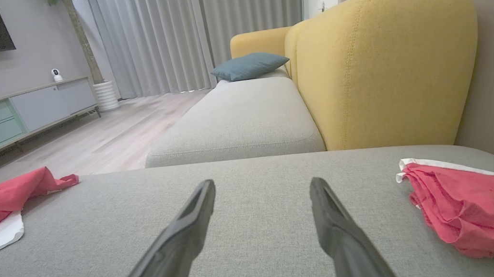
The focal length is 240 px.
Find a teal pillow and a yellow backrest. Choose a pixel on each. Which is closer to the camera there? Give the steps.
Teal pillow: at (247, 67), depth ≈ 166.9 cm
Yellow backrest: at (385, 54), depth ≈ 49.8 cm
Comparison: 49.8 < 166.9
Answer: yellow backrest
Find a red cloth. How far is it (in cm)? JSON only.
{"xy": [38, 181], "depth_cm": 45.9}
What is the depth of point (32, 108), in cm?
206.6
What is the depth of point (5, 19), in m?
2.132
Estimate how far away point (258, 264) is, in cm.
26.1
